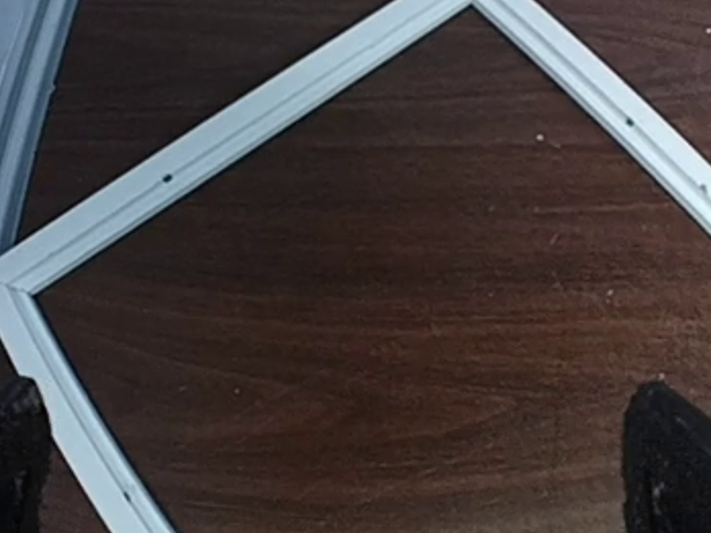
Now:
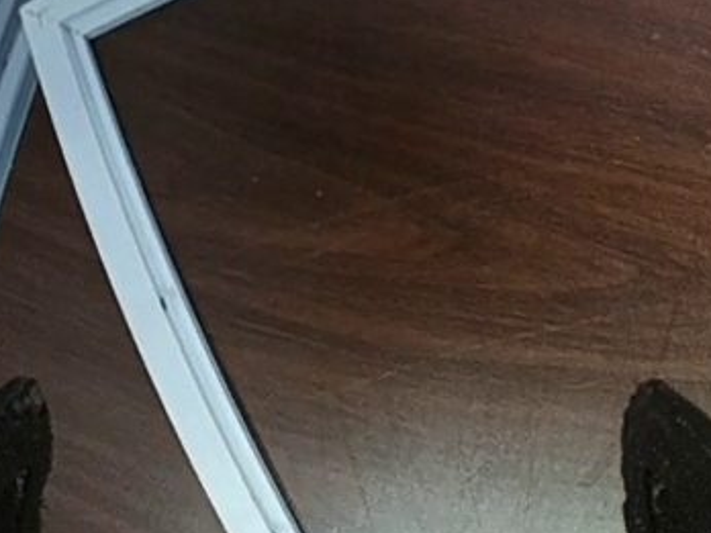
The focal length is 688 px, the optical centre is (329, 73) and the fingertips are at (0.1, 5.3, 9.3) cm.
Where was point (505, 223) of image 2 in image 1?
[391, 386]
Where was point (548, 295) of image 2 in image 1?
[441, 435]
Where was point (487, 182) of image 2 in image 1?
[370, 357]
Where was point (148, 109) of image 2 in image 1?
[89, 345]
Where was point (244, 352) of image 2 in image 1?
[200, 526]
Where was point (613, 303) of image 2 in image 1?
[500, 429]
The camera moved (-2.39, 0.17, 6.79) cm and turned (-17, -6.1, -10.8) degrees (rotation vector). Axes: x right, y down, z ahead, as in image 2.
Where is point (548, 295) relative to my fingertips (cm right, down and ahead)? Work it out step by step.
Same point in image 1: (441, 435)
Lens distortion: too large to triangulate
Depth by eye ≈ 24.1 cm
Right of the camera ≈ 8.2 cm
Down from the camera ≈ 8.3 cm
From the fingertips = (right, down, depth) − fingertips = (8.2, 8.3, 24.1) − (0.1, 5.3, 9.3) = (8.1, 3.0, 14.8) cm
Between the fingers? no
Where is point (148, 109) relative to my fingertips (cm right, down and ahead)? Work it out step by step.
Same point in image 1: (89, 345)
Lens distortion: too large to triangulate
Depth by eye ≈ 26.8 cm
Right of the camera = (x − centre x) × depth ÷ focal length = (148 − 329) × 26.8 ÷ 688 = -7.1 cm
Down from the camera = (y − centre y) × depth ÷ focal length = (109 − 73) × 26.8 ÷ 688 = 1.4 cm
From the fingertips = (right, down, depth) − fingertips = (-7.1, 1.4, 26.8) − (0.1, 5.3, 9.3) = (-7.2, -3.9, 17.5) cm
Between the fingers? no
